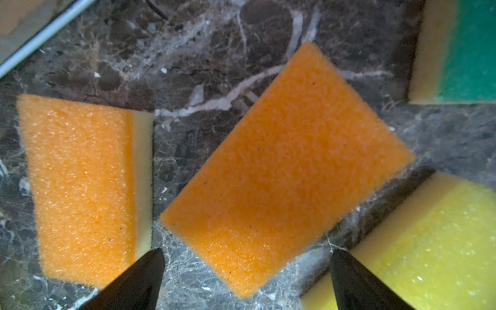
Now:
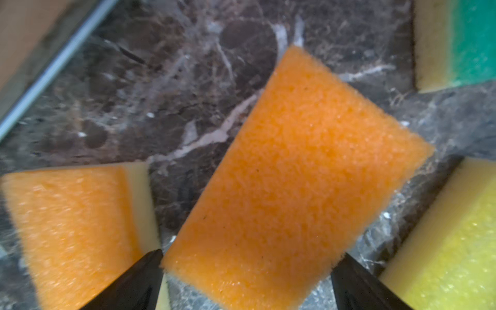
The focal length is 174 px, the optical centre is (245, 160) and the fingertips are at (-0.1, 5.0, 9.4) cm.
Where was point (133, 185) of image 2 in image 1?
[138, 132]
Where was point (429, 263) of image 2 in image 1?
[383, 252]
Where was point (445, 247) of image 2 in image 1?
[399, 241]
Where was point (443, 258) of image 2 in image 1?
[395, 250]
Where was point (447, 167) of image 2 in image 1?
[419, 176]
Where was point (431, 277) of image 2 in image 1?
[381, 264]
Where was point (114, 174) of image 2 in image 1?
[123, 115]
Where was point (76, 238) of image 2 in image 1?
[78, 166]
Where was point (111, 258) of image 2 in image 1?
[106, 191]
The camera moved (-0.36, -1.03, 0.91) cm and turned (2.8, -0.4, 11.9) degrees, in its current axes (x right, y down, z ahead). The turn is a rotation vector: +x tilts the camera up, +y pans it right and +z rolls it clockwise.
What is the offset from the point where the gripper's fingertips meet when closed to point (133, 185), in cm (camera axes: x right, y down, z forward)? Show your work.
In image 1: (138, 132)
Lens distortion: small, but non-square pixels can throw off triangulation
Depth ≈ 9.2 cm
Right of the camera = (x − centre x) × depth ÷ focal length = (133 − 245) × 9.2 ÷ 174 = -5.9 cm
Down from the camera = (y − centre y) × depth ÷ focal length = (185 − 160) × 9.2 ÷ 174 = 1.3 cm
From the fingertips = (right, down, depth) − fingertips = (-5.9, 1.3, 9.2) − (-0.1, 5.0, 9.4) = (-5.8, -3.7, -0.2) cm
Would the fingertips close on that exact spot? no
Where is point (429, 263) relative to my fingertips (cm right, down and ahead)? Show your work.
In image 1: (383, 252)
Lens distortion: small
With the camera's turn undone = (383, 252) rotated by (-2.8, 0.4, -11.9) degrees = (406, 232)
Disparity in y = 232 − 263 = -31 px
Pixels from centre = 232 − 160 = 72 px
Depth = (focal length × move down − pixels from centre × move ahead) ÷ disparity = (174 × (-1.03) − 72 × 0.91) ÷ (-31) = (-179.22 − 65.52) ÷ (-31) = -244.74 ÷ (-31) = 7.9 cm
Right of the camera ≈ 8.4 cm
Down from the camera ≈ 4.3 cm
From the fingertips = (right, down, depth) − fingertips = (8.4, 4.3, 7.9) − (-0.1, 5.0, 9.4) = (8.5, -0.7, -1.5) cm
Would the fingertips close on that exact spot? no
